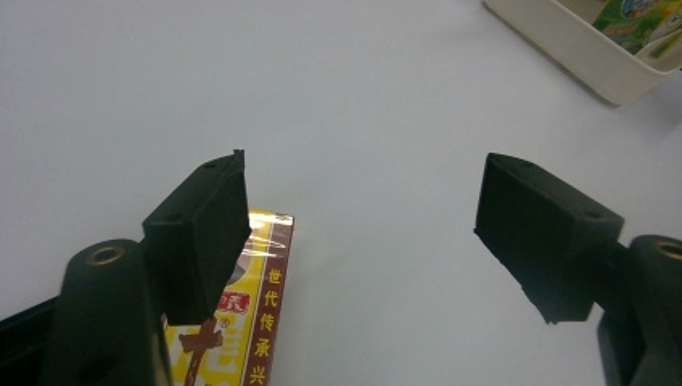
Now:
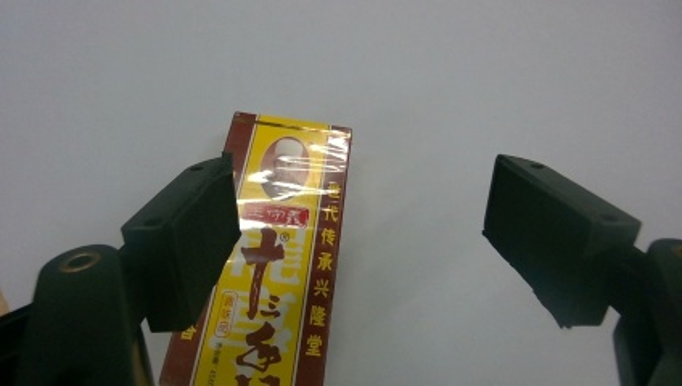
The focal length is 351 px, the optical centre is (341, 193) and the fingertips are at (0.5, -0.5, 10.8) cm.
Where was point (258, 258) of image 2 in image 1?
[196, 345]
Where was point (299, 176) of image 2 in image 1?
[243, 262]
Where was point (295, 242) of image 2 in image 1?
[234, 328]
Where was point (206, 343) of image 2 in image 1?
out of view
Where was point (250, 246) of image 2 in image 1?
[188, 333]
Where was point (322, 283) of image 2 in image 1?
[258, 371]
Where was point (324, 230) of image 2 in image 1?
[263, 316]
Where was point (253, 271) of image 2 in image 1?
[189, 359]
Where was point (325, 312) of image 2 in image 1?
out of view
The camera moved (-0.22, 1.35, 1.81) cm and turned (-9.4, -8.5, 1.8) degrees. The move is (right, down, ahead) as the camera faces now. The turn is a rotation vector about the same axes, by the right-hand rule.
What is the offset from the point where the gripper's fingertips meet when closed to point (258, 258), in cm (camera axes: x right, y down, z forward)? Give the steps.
Match in image 1: (196, 345)
Lens distortion: small
Corrected for the turn = (196, 345) rotated by (9.4, 8.5, -1.8) degrees = (263, 279)
Disparity in y = 279 - 258 = 21 px
Pixels from centre = 279 - 193 = 86 px
Depth = (focal length * move down - pixels from centre * move ahead) / disparity = (351 * 1.35 - 86 * 1.81) / 21 = (473.85 - 155.66) / 21 = 318.19 / 21 = 15.2 cm
Right of the camera = (x - centre x) * depth / focal length = (258 - 341) * 15.2 / 351 = -3.6 cm
Down from the camera = (y - centre y) * depth / focal length = (258 - 193) * 15.2 / 351 = 2.8 cm
Offset = (right, down, depth) - fingertips = (-3.6, 2.8, 15.2) - (0.5, -0.5, 10.8) = (-4.1, 3.3, 4.4) cm
Between the fingers? no
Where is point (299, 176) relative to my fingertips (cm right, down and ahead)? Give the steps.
Match in image 1: (243, 262)
Lens distortion: small
Corrected for the turn = (243, 262) rotated by (9.4, 8.5, -1.8) degrees = (300, 204)
Disparity in y = 204 - 176 = 28 px
Pixels from centre = 204 - 193 = 11 px
Depth = (focal length * move down - pixels from centre * move ahead) / disparity = (351 * 1.35 - 11 * 1.81) / 28 = (473.85 - 19.91) / 28 = 453.94 / 28 = 16.2 cm
Right of the camera = (x - centre x) * depth / focal length = (299 - 341) * 16.2 / 351 = -1.9 cm
Down from the camera = (y - centre y) * depth / focal length = (176 - 193) * 16.2 / 351 = -0.8 cm
Offset = (right, down, depth) - fingertips = (-1.9, -0.8, 16.2) - (0.5, -0.5, 10.8) = (-2.4, -0.3, 5.4) cm
Between the fingers? no
